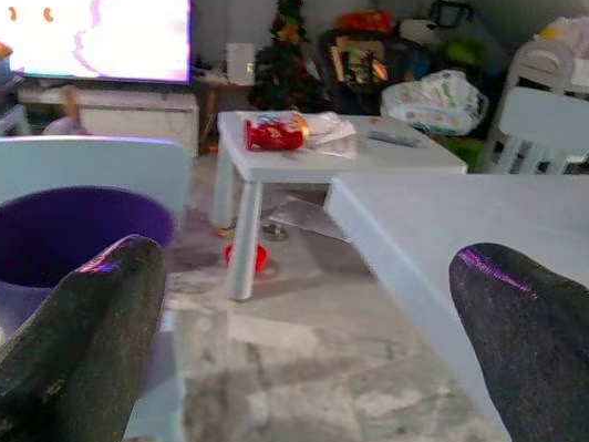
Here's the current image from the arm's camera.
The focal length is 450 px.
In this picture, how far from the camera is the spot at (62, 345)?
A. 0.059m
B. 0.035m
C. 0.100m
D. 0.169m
A
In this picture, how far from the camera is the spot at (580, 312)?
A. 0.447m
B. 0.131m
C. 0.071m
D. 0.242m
C
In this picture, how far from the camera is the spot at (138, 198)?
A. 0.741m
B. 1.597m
A
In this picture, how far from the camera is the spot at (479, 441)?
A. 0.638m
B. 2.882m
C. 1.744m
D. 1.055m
D
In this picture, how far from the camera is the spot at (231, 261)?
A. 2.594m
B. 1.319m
B
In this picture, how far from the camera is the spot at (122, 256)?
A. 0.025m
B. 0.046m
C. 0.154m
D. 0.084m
D
